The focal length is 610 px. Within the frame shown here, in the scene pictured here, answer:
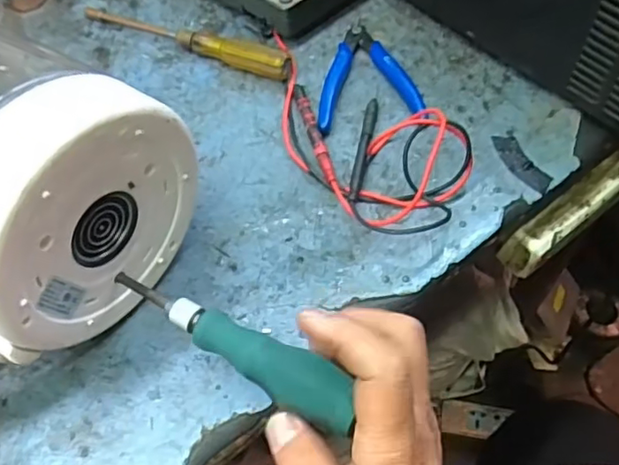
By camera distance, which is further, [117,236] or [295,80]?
[295,80]

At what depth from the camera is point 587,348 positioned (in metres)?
1.124

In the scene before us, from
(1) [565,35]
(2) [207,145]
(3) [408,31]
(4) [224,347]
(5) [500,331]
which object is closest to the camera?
(4) [224,347]

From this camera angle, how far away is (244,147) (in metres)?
0.455

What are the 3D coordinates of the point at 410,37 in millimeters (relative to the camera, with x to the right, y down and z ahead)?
(84, -162, 504)

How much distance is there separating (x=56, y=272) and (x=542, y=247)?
317mm

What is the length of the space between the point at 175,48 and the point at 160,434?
32.6 centimetres

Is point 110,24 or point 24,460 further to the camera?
point 110,24

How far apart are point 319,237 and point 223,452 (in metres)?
0.147

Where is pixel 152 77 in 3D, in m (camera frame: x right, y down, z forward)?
(-0.130, -0.129, 0.503)

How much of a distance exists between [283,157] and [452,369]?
0.634m

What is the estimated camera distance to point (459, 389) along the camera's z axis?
3.529 feet

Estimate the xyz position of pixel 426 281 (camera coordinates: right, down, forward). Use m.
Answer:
(0.074, 0.031, 0.382)

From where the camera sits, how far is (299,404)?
0.940 feet

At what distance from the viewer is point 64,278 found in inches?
12.44

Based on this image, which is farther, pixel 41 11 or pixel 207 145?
pixel 41 11

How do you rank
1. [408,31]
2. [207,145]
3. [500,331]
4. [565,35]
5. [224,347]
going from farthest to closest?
[500,331] → [408,31] → [207,145] → [565,35] → [224,347]

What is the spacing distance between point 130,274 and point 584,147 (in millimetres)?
321

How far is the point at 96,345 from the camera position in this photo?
1.235ft

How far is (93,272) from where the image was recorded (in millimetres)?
335

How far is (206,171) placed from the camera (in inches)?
17.51

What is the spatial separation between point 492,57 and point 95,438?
399mm

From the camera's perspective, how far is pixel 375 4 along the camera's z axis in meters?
0.530
